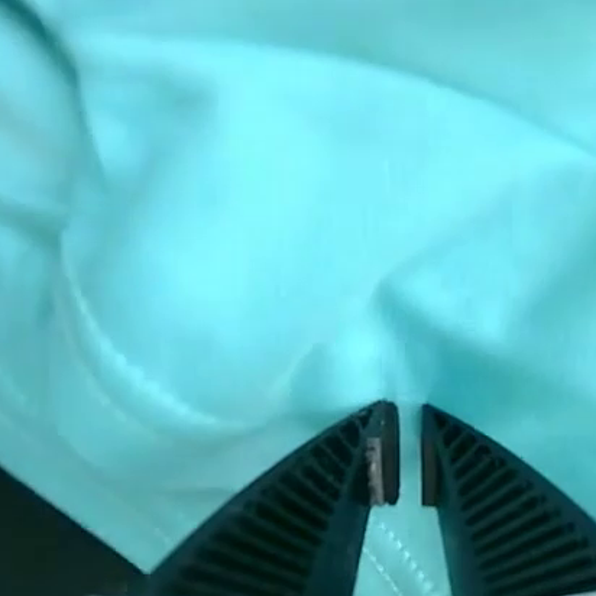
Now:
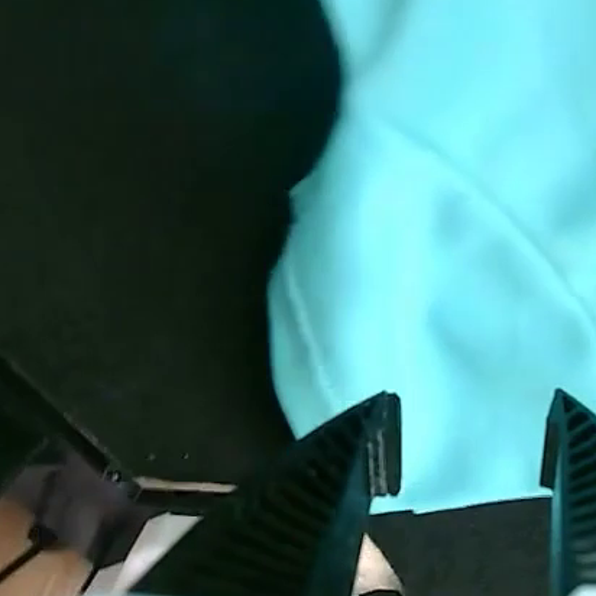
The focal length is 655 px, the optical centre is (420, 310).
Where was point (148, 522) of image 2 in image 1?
out of view
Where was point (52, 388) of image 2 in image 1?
out of view
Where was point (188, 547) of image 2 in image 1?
on the gripper
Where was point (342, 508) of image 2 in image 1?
on the gripper
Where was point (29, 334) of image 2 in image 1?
out of view
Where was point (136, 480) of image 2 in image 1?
out of view
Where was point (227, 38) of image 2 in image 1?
out of view
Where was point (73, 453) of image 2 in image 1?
out of view
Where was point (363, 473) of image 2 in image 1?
on the gripper
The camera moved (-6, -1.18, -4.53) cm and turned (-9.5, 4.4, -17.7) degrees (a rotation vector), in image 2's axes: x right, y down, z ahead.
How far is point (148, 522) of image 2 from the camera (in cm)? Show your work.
In image 1: out of view, so can't triangulate
Depth by eye ≈ 22.2 cm
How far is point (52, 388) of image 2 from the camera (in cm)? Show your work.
In image 1: out of view, so can't triangulate
Depth by eye ≈ 20.3 cm
